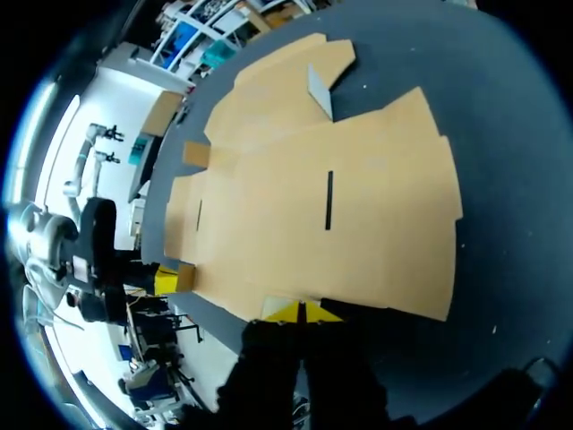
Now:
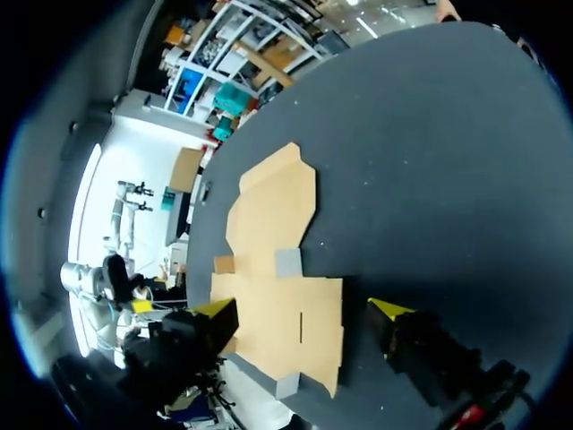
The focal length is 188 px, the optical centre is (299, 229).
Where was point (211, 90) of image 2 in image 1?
[201, 47]
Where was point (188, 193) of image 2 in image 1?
[160, 138]
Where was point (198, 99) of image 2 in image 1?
[185, 56]
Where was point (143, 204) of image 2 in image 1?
[111, 155]
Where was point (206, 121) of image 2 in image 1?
[189, 78]
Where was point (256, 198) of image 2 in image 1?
[258, 81]
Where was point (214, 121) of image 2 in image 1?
[197, 79]
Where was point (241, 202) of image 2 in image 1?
[233, 93]
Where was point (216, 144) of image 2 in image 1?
hidden
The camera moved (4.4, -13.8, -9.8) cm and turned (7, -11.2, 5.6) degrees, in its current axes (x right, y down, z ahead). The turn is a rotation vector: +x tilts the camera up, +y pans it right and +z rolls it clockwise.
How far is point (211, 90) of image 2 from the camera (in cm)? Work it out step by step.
Same point in image 1: (201, 47)
Lens distortion: too large to triangulate
Estimated depth ≈ 204.2 cm
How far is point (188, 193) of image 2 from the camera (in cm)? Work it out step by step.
Same point in image 1: (160, 138)
Lens distortion: too large to triangulate
Estimated depth ≈ 123.0 cm
